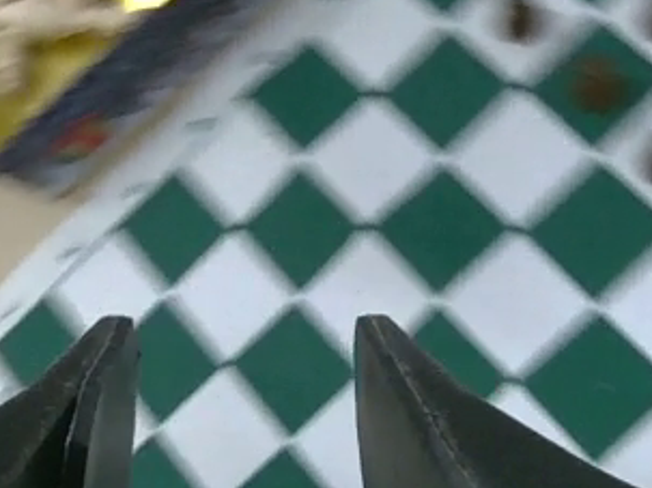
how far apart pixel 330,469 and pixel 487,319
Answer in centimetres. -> 7.6 cm
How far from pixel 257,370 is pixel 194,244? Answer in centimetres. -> 5.6 cm
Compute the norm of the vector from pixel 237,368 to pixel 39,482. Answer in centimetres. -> 26.5 cm
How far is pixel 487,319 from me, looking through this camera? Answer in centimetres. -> 32.8 cm
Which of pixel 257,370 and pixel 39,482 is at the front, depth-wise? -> Pixel 39,482
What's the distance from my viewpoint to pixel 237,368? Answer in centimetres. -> 34.8 cm
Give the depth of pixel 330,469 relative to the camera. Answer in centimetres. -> 33.2 cm
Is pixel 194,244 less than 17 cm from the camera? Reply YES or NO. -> NO
